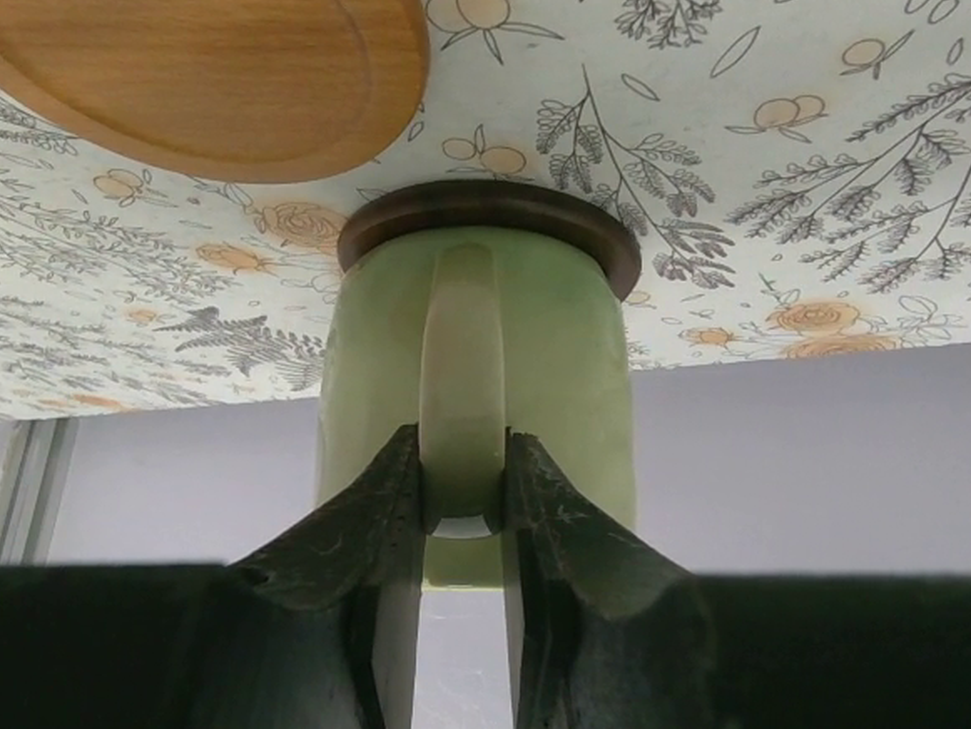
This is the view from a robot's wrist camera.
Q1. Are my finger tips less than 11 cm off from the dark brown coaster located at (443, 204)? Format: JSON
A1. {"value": true}

